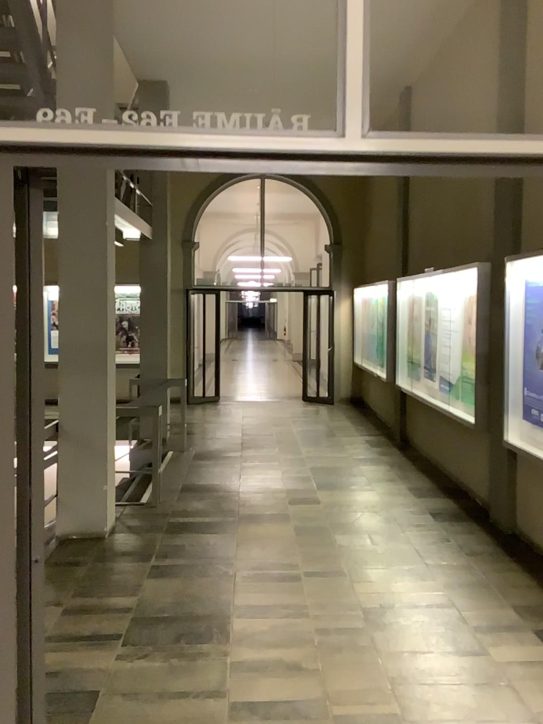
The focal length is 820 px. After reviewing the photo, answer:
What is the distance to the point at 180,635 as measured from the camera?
4.44 meters

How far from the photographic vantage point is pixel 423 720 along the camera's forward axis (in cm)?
353

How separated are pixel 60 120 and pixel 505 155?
3.60 feet

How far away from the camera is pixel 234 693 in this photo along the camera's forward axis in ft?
12.4

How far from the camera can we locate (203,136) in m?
1.94

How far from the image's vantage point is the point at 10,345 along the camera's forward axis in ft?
6.94

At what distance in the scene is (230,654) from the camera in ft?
13.7

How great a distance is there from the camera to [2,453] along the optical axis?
210 centimetres

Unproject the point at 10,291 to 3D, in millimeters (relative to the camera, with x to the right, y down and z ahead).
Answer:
(-661, -181, 2096)

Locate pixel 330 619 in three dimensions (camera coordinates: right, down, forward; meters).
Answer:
(0.33, 1.44, 4.62)

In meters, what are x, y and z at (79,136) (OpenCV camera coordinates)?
(-0.45, -0.53, 1.94)

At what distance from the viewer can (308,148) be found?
1985 mm

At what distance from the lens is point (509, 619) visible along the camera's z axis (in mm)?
4657
